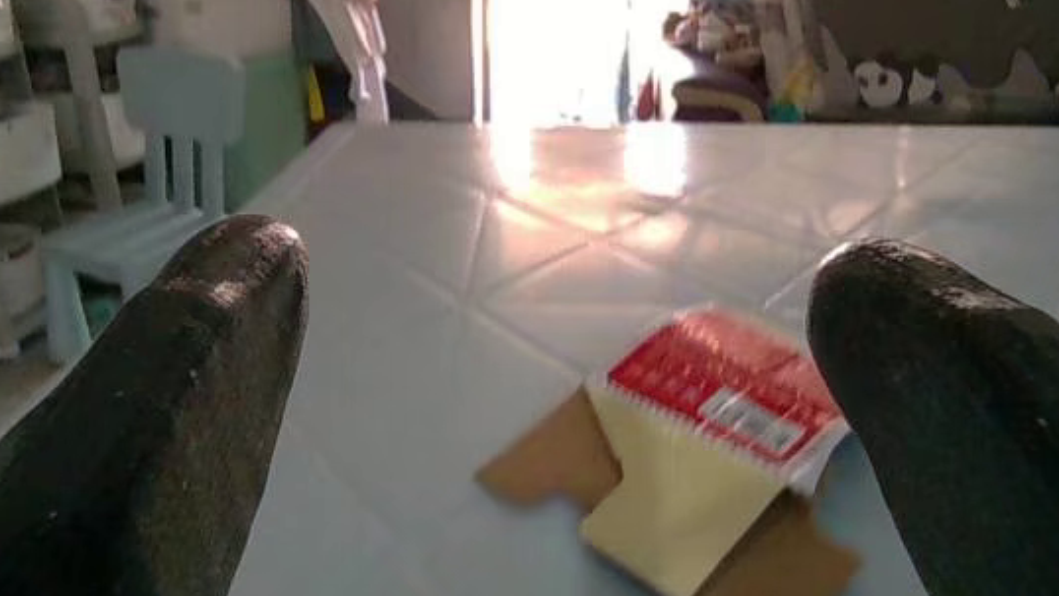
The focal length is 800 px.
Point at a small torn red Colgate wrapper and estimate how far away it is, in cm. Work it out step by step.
Pixel: (715, 370)
Edges: (650, 336), (838, 439)
Size in pixels = √((838 - 650)² + (439 - 336)²) = 214 px
Actual size ≈ 8.0 cm
Distance from the camera = focal length × actual size / size in pixels = 800 × 8.0 / 214 = 29.9 cm
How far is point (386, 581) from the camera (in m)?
0.235
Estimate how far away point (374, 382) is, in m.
0.338
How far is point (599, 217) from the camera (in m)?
0.525
